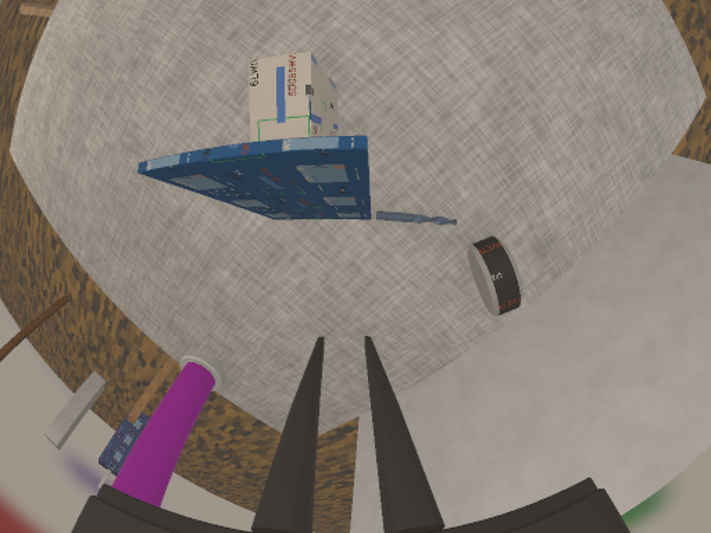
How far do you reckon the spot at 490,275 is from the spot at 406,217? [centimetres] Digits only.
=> 10.9
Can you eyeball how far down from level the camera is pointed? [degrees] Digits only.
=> 65
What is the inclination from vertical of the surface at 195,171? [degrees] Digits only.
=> 23
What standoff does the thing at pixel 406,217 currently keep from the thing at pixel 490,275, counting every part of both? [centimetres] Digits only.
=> 2.6
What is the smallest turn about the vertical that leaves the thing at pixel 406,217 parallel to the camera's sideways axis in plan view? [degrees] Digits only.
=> 3
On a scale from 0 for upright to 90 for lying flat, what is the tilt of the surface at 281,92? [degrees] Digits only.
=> 90
